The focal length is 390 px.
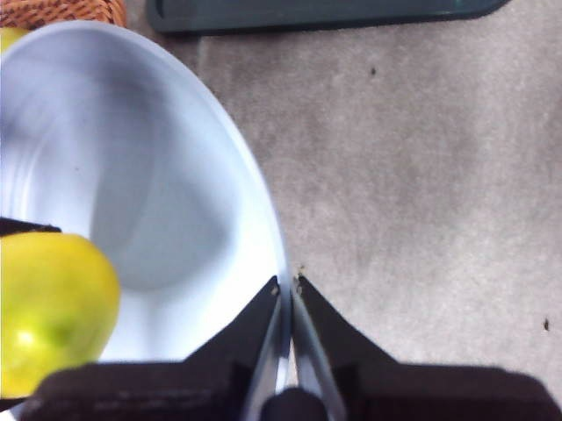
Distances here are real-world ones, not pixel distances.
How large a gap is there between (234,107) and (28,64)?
14.6 cm

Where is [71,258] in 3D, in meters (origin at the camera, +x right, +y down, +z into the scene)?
(-0.083, 0.019, 0.153)

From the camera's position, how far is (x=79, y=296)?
148mm

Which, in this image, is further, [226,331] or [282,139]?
[282,139]

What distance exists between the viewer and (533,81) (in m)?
0.203

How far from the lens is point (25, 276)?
13.9 centimetres

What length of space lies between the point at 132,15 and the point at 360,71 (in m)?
0.219

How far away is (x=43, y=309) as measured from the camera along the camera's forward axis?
0.452ft

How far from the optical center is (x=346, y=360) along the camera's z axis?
80mm

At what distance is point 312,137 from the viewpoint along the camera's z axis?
0.261 metres

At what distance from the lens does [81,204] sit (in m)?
0.195

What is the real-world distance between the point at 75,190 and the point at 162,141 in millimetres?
59

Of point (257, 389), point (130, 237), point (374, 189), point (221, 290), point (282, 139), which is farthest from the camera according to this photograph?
point (282, 139)

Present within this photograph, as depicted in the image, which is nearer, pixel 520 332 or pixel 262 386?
pixel 262 386

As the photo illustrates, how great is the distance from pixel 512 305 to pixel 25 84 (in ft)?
0.832

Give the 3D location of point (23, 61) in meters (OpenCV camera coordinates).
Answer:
(-0.107, -0.060, 0.161)

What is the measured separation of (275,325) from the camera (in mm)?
104
